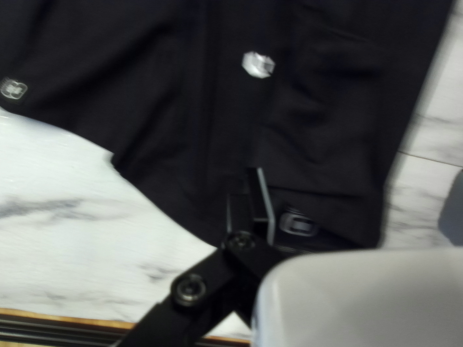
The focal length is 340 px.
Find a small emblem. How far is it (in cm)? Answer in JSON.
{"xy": [257, 63], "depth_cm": 32.8}
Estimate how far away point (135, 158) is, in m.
0.344
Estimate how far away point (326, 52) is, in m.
0.319
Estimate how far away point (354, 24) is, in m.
0.326
